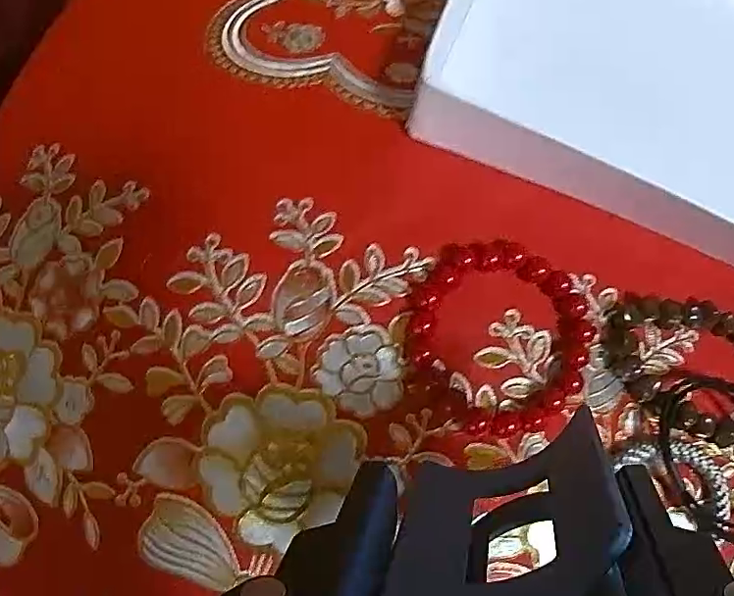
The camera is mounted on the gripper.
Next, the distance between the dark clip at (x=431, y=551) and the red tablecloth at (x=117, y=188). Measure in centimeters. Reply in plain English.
Straight-line distance, the dark clip at (x=431, y=551) to the red tablecloth at (x=117, y=188): 16.5 cm.

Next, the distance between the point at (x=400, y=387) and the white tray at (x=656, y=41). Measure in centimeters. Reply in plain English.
Straight-line distance, the point at (x=400, y=387) to the white tray at (x=656, y=41): 21.1 cm.

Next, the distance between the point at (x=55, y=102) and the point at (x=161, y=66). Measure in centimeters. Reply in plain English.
Straight-line distance, the point at (x=55, y=102) to the point at (x=161, y=66): 4.6 cm.

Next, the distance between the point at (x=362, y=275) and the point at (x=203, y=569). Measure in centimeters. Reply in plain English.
Straight-line distance, the point at (x=362, y=275) to the point at (x=203, y=569): 10.5 cm.

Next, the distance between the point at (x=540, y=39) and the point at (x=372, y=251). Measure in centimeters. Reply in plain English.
Straight-line distance, the point at (x=540, y=39) to the point at (x=372, y=251): 12.8 cm.

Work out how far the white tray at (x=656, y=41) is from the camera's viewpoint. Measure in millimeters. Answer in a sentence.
The white tray at (x=656, y=41) sits 252 mm from the camera.

